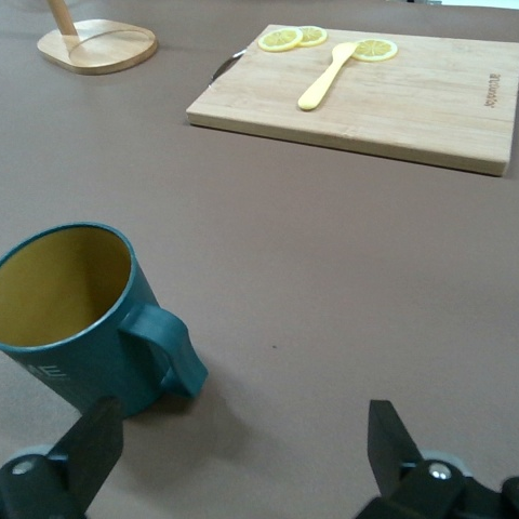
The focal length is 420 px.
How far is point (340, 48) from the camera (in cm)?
50.1
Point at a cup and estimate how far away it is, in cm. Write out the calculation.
Position in the image: (66, 303)
Edges: (23, 242), (137, 412)
Size in the image = √((137 − 23)² + (412 − 242)²) = 205 px
Actual size ≈ 12.0 cm
Depth = focal length × actual size ÷ size in the image = 420 × 12.0 ÷ 205 = 24.6 cm
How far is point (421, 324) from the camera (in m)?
0.285
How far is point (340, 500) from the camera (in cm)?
22.2
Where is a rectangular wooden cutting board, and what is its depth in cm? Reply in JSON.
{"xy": [436, 105], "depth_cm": 42.6}
